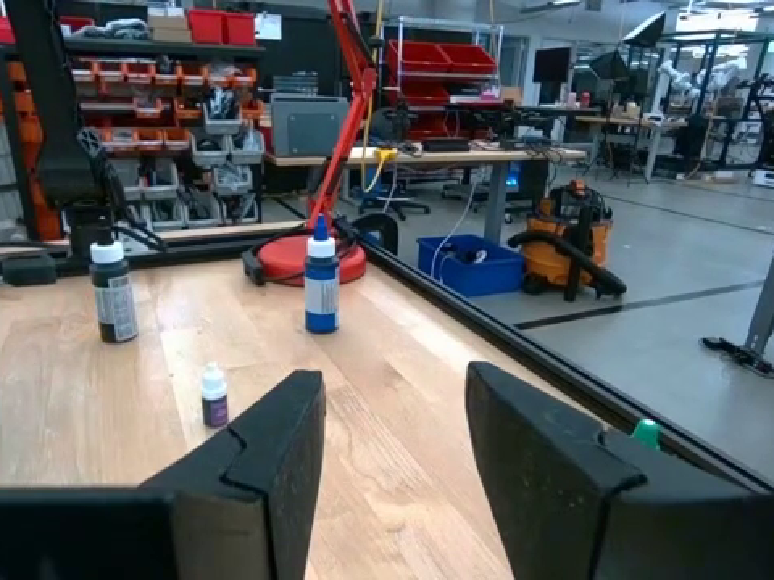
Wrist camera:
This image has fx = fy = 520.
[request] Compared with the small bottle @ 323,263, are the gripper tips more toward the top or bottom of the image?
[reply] bottom
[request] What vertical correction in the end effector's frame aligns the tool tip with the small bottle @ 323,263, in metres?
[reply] 0.098 metres down
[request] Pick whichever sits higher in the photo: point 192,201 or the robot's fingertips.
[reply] point 192,201
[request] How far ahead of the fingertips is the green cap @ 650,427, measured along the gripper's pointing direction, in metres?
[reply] 0.074 metres
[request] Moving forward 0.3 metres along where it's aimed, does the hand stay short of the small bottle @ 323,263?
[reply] yes
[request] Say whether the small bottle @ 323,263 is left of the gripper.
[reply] yes
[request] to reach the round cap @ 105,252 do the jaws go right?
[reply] no
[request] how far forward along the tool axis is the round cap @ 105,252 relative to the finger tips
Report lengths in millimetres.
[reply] 366 millimetres
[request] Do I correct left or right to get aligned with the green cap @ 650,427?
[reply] right
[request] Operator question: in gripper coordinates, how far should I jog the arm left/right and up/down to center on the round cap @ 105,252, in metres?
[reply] 0.233 metres left, then 0.079 metres down
